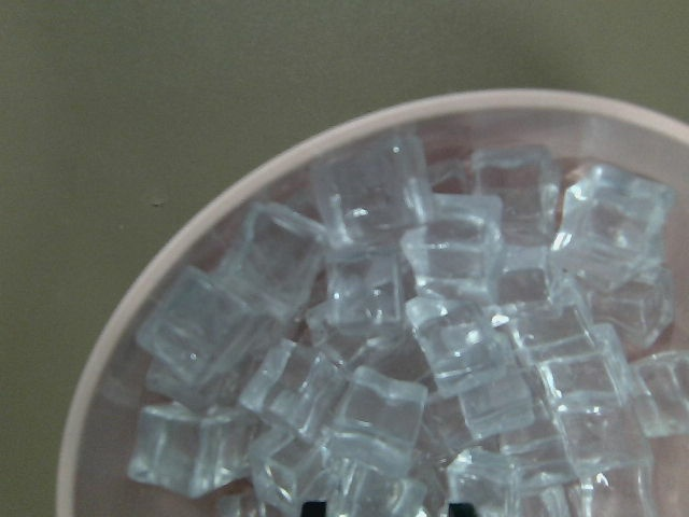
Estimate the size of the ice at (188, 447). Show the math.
Actual span ≈ 3.2 cm
Edge pixels: (138, 436), (246, 460)
Apparent span = √((246 − 138)² + (460 − 436)²) = 111 px
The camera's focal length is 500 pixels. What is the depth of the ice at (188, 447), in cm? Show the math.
Depth = focal length × actual span ÷ apparent span = 500 × 3.2 ÷ 111 = 14.4 cm
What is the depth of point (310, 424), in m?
0.15
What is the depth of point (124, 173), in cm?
18.7
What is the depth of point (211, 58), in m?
0.18
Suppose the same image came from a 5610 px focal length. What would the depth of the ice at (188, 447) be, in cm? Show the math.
Depth = focal length × actual span ÷ apparent span = 5610 × 3.2 ÷ 111 = 161.7 cm
